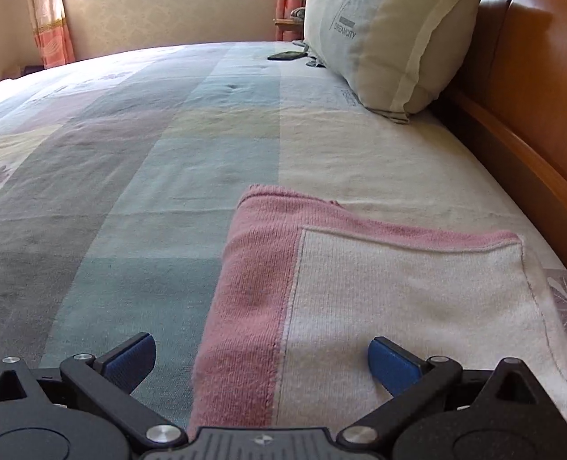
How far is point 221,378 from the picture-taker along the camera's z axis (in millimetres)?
143

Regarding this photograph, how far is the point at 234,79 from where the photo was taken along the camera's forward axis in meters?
0.71

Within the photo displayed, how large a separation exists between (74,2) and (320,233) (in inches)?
120.67

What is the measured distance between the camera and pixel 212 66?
32.83 inches

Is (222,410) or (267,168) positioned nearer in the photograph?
(222,410)

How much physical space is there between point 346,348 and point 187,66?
92.3cm

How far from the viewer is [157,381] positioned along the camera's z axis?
17.9cm

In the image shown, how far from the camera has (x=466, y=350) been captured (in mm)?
158

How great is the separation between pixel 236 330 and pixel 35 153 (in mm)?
510

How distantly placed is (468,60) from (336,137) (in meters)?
0.35

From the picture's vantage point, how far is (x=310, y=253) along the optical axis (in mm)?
207

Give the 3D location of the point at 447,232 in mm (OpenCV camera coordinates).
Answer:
(129, -1, 241)

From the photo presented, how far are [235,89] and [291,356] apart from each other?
0.61 m

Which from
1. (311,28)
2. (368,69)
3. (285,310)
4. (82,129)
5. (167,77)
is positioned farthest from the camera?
(311,28)

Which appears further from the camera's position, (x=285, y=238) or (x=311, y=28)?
(x=311, y=28)

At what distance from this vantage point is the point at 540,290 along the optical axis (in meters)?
0.18

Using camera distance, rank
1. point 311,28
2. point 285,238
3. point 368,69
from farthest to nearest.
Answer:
point 311,28, point 368,69, point 285,238

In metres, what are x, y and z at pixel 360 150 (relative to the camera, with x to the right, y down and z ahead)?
(0.103, -0.108, 0.434)

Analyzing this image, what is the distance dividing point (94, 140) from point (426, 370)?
534mm

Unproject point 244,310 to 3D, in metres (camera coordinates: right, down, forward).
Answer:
(-0.021, 0.043, 0.177)

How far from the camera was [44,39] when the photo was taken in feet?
6.12

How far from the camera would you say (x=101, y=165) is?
0.39 meters

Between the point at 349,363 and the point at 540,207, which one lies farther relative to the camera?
the point at 540,207
